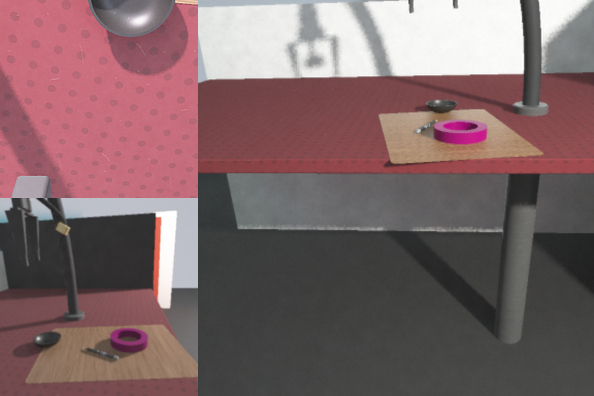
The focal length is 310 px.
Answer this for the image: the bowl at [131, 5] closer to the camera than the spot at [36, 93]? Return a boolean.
True
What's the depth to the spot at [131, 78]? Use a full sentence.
From where the picture was taken, the spot at [131, 78] is about 36.6 cm away.
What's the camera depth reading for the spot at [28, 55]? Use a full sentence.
Relative to the camera, the spot at [28, 55] sits at a depth of 36.1 cm.
